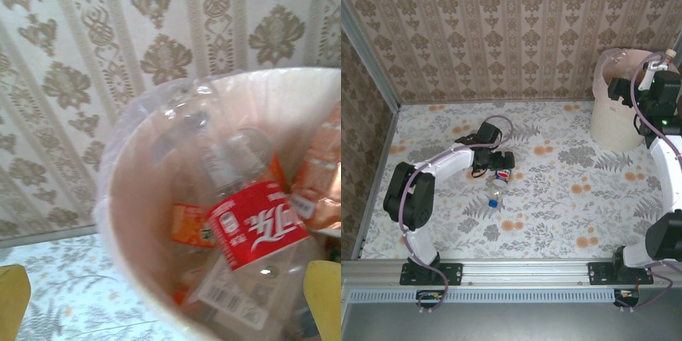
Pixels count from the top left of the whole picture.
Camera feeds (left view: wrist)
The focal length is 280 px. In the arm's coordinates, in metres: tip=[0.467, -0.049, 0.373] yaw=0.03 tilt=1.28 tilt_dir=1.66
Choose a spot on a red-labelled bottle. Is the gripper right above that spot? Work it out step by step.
Red-labelled bottle: pixel (253, 223)
Going straight down, the gripper lands at: (192, 332)
Gap right in the image ~ 0.045 m
Gap up in the image ~ 0.070 m
Image right, in the arm's axes = (cos(yaw), sin(yaw)) = (cos(0.03), sin(0.03)) = (1.000, 0.030)
Image up, in the arm's axes = (-sin(yaw), cos(yaw)) = (-0.030, 1.000)
Move = gap right * image right + gap up * image up = 0.045 * (1.000, 0.030) + 0.070 * (-0.030, 1.000) = (0.043, 0.071) m
Goal = tip + move = (0.467, -0.049) + (0.043, 0.071) = (0.510, 0.022) m
Distance to move = sqrt(0.043**2 + 0.071**2) = 0.083 m
Lined up (within 0.02 m)? 0.083 >= 0.02, so no
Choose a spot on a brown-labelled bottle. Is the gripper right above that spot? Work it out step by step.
Brown-labelled bottle: pixel (339, 163)
Going straight down, the gripper lands at: (192, 332)
Gap right in the image ~ 0.124 m
Gap up in the image ~ 0.115 m
Image right, in the arm's axes = (cos(yaw), sin(yaw)) = (cos(0.03), sin(0.03)) = (1.000, 0.030)
Image up, in the arm's axes = (-sin(yaw), cos(yaw)) = (-0.030, 1.000)
Move = gap right * image right + gap up * image up = 0.124 * (1.000, 0.030) + 0.115 * (-0.030, 1.000) = (0.121, 0.119) m
Goal = tip + move = (0.467, -0.049) + (0.121, 0.119) = (0.588, 0.070) m
Distance to move = sqrt(0.121**2 + 0.119**2) = 0.170 m
Lined up (within 0.02 m)? 0.170 >= 0.02, so no
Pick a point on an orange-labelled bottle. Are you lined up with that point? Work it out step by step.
Orange-labelled bottle: pixel (191, 223)
Going straight down, the gripper lands at: (192, 332)
Gap right in the image ~ -0.004 m
Gap up in the image ~ 0.136 m
Image right, in the arm's axes = (cos(yaw), sin(yaw)) = (cos(0.03), sin(0.03)) = (1.000, 0.030)
Image up, in the arm's axes = (-sin(yaw), cos(yaw)) = (-0.030, 1.000)
Move = gap right * image right + gap up * image up = -0.004 * (1.000, 0.030) + 0.136 * (-0.030, 1.000) = (-0.008, 0.136) m
Goal = tip + move = (0.467, -0.049) + (-0.008, 0.136) = (0.459, 0.087) m
Distance to move = sqrt((-0.008)**2 + 0.136**2) = 0.136 m
Lined up (within 0.02 m)? 0.136 >= 0.02, so no
